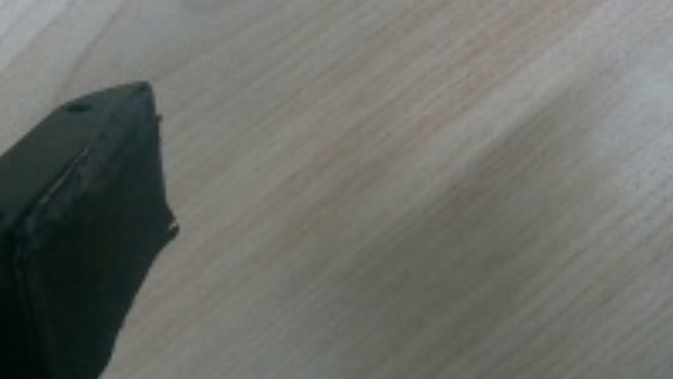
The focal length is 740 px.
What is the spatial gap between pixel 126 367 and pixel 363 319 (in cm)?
4.5

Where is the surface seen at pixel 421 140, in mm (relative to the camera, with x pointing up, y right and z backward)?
(9, 15, -132)

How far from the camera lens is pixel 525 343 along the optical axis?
0.438 feet

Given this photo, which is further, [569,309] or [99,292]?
[569,309]

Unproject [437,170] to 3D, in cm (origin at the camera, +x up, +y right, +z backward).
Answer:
(0.3, 1.9, -13.2)

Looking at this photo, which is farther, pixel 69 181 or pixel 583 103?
pixel 583 103

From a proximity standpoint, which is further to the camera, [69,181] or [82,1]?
[82,1]

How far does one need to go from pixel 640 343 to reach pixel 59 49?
119 millimetres

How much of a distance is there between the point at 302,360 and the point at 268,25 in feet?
0.201

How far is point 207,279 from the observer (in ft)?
0.450

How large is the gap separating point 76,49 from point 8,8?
15mm

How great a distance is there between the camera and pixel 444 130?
0.131 m

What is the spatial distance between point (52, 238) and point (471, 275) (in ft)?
0.258

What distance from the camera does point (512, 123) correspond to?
0.428ft

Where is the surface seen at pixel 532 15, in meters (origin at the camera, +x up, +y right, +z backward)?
(0.031, 0.035, -0.128)

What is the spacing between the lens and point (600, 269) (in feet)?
0.431

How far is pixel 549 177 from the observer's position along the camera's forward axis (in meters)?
0.131

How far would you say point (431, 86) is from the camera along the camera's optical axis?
13.1 centimetres

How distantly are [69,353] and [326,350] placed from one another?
6.3cm

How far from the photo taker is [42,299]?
7.5 centimetres

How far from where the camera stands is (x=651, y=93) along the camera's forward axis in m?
0.128
